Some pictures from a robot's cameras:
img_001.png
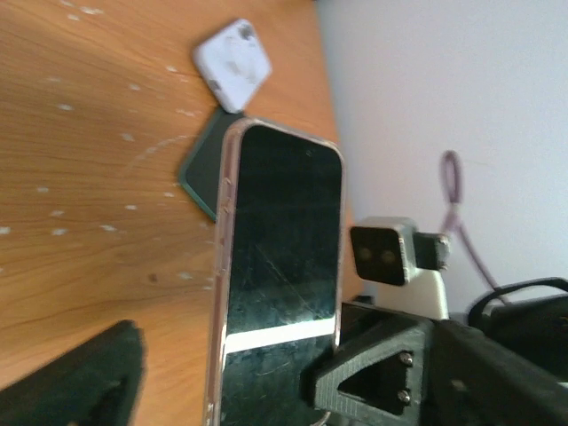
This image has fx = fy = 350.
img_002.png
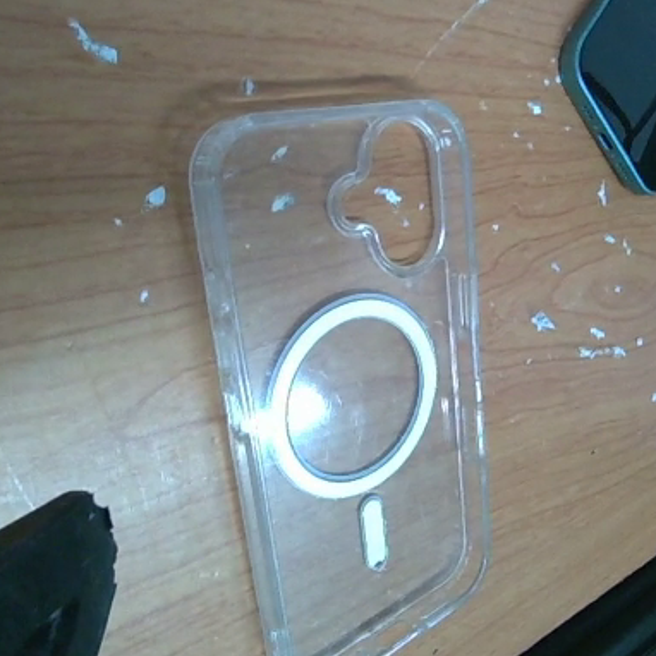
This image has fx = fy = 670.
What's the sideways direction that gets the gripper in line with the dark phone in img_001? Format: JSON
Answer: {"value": "left"}
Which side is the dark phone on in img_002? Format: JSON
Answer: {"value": "right"}
